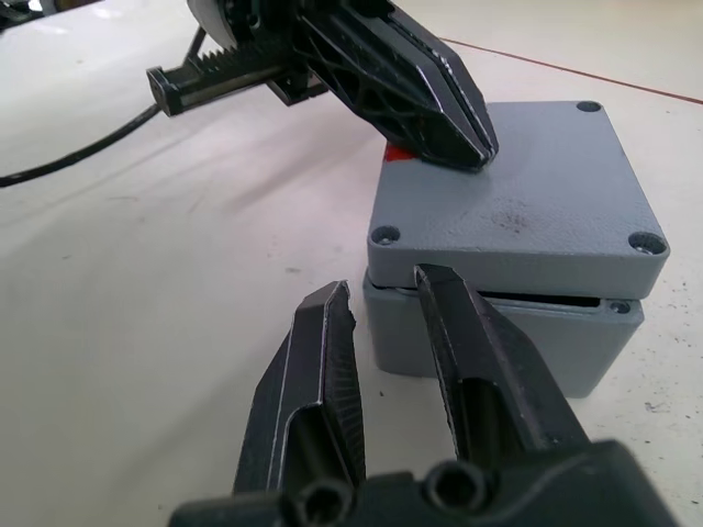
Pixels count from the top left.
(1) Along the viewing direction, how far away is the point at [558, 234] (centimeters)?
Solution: 10 cm
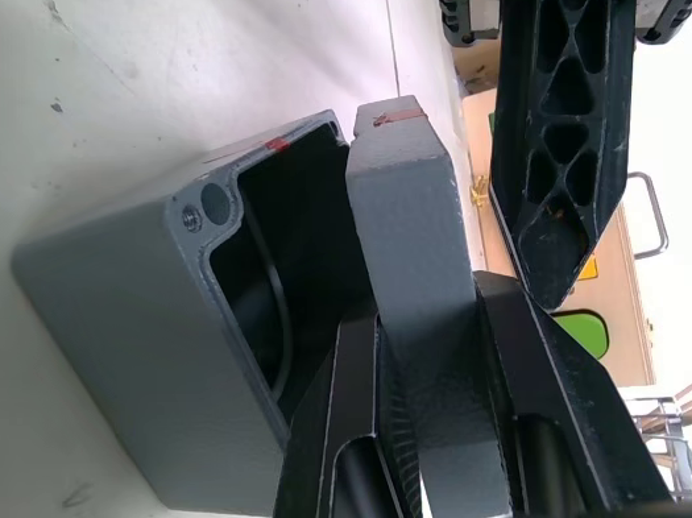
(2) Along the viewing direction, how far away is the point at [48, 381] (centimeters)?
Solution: 9 cm
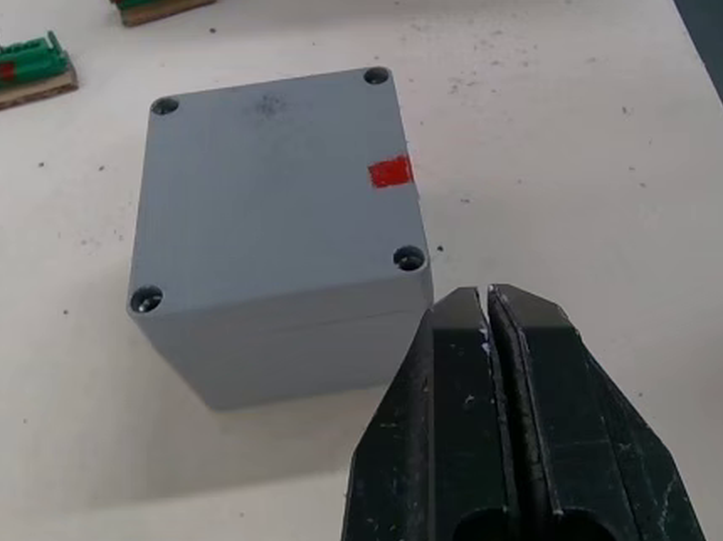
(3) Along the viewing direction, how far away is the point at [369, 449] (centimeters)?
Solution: 7 cm
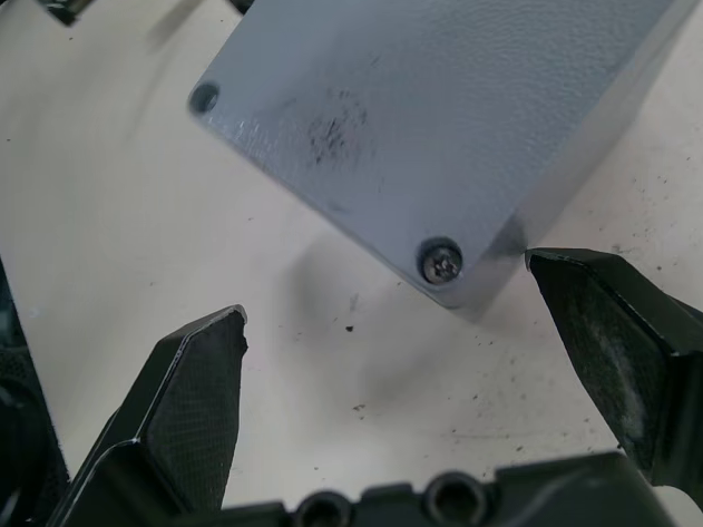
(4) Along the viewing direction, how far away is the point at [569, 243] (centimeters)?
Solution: 11 cm
